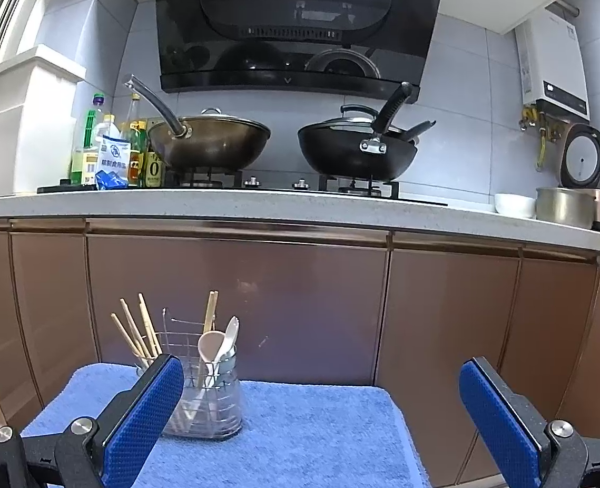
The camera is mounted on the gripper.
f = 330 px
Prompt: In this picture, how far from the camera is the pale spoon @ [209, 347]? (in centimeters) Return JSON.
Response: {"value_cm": 40.9}

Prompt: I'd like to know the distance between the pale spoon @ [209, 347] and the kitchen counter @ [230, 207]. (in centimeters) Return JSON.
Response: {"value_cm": 22.2}

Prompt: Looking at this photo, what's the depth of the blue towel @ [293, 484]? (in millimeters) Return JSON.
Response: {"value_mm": 313}

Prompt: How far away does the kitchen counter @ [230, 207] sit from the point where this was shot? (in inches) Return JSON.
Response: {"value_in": 20.2}

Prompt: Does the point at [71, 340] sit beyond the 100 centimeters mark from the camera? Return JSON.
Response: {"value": false}

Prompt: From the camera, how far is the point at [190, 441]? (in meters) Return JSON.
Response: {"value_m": 0.373}

